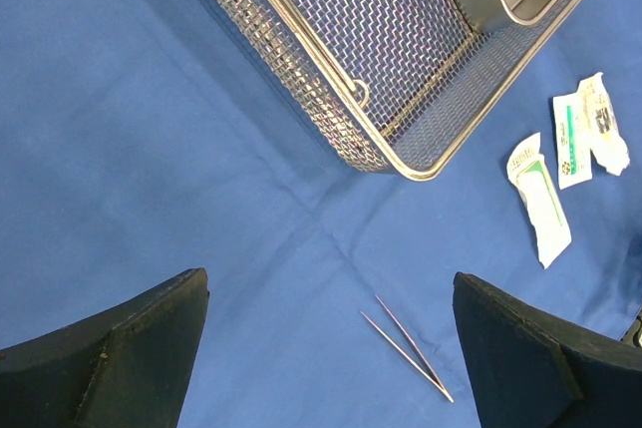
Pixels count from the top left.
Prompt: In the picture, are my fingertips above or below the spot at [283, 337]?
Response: Above

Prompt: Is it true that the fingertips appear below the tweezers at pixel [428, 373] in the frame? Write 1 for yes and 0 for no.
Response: 0

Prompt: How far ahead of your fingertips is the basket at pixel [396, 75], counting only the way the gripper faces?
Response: Around 21.9 centimetres

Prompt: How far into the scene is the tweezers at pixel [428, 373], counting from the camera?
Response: Around 37.0 centimetres

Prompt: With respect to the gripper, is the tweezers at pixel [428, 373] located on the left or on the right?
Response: Right

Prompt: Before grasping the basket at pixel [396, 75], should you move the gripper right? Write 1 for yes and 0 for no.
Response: 1

